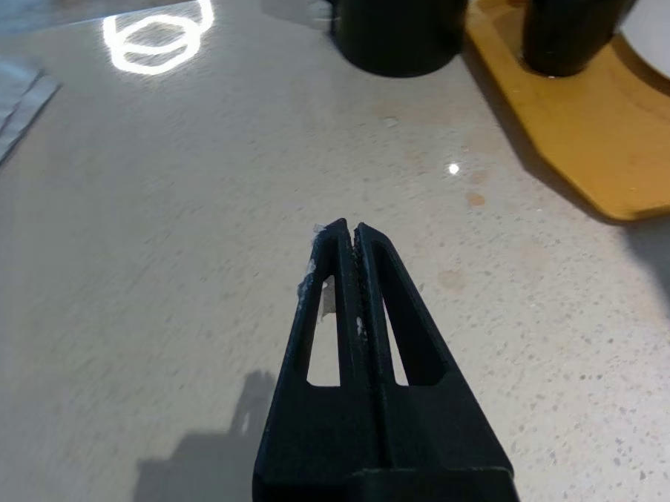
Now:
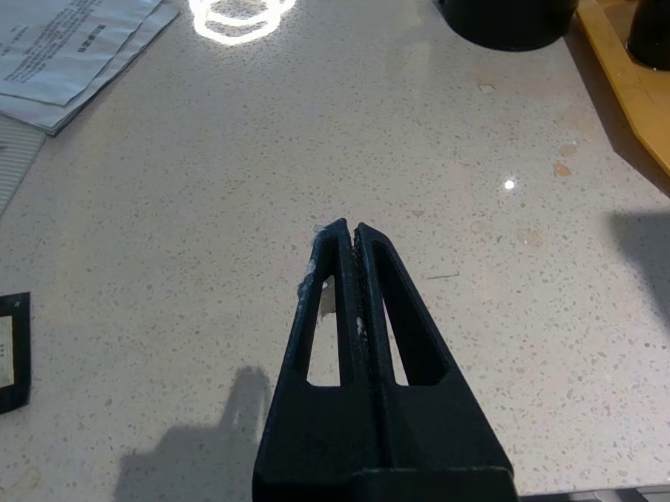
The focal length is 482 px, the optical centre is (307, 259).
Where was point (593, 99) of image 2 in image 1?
[497, 117]
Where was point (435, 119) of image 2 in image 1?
[341, 164]
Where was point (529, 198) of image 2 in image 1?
[447, 236]
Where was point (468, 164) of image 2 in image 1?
[381, 208]
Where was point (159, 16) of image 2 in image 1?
[37, 92]
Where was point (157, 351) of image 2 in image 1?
[73, 485]
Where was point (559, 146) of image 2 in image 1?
[470, 173]
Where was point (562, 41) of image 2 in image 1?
[458, 58]
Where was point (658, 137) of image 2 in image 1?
[562, 153]
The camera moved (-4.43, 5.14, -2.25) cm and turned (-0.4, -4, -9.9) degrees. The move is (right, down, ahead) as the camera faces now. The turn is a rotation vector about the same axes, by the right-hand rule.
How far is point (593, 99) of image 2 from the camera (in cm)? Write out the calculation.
Match in image 1: (497, 117)
Lens distortion: small
Without the rotation = (497, 117) rotated by (0.4, 4, 9.9) degrees = (560, 148)
Parallax in y = 148 - 99 = 49 px
Pixels from centre = 148 - 259 = -111 px
Depth = (focal length * move down - pixels from centre * move ahead) / parallax = (482 * 5.14 - (-111) * (-2.25)) / 49 = (2477.48 - 249.75) / 49 = 2227.73 / 49 = 45.5 cm
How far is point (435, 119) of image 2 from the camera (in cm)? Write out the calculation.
Match in image 1: (341, 164)
Lens distortion: small
Without the rotation = (341, 164) rotated by (0.4, 4, 9.9) degrees = (391, 170)
Parallax in y = 170 - 119 = 51 px
Pixels from centre = 170 - 259 = -89 px
Depth = (focal length * move down - pixels from centre * move ahead) / parallax = (482 * 5.14 - (-89) * (-2.25)) / 51 = (2477.48 - 200.25) / 51 = 2277.23 / 51 = 44.7 cm
